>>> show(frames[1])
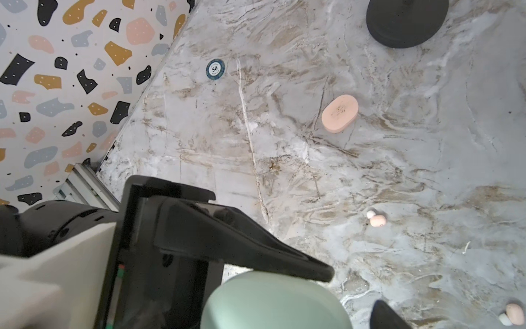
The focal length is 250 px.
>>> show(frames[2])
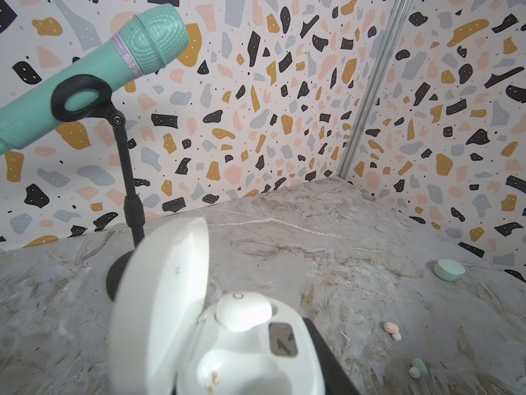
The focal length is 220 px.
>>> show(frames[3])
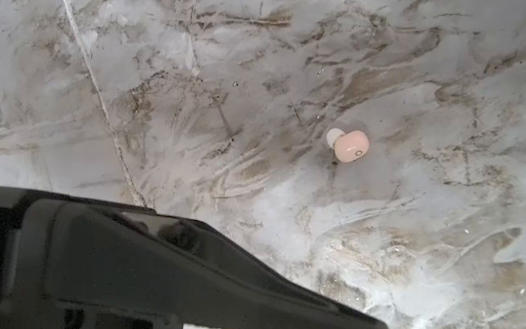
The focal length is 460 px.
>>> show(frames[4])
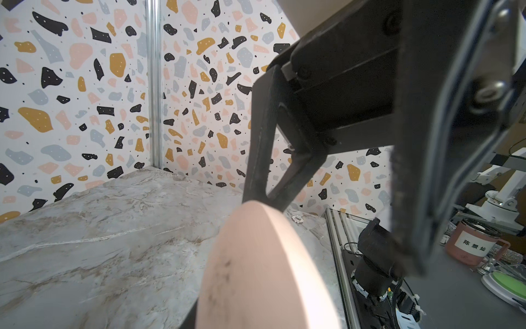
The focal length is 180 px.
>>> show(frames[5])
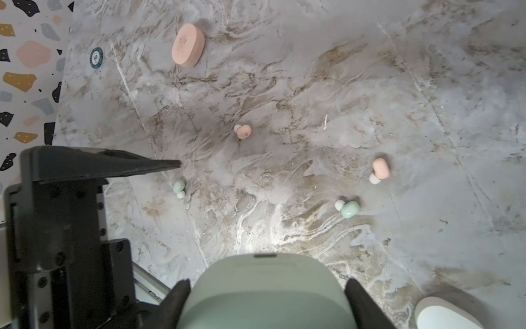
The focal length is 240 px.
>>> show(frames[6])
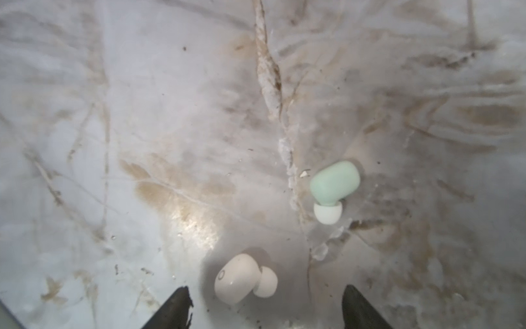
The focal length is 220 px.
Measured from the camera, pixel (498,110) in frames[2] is 589 millimetres away.
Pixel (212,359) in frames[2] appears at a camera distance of 62 millimetres.
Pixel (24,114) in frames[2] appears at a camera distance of 189 millimetres.
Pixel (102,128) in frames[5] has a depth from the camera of 493 millimetres.
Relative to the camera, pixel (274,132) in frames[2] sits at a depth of 638 millimetres.
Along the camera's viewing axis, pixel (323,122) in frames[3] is 304 millimetres out.
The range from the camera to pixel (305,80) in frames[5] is 306 millimetres.
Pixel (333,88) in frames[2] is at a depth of 696 millimetres.
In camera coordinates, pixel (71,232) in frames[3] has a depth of 108 millimetres.
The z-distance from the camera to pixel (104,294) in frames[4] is 297 millimetres.
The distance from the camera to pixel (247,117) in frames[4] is 684 millimetres.
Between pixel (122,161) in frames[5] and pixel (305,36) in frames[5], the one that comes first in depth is pixel (122,161) in frames[5].
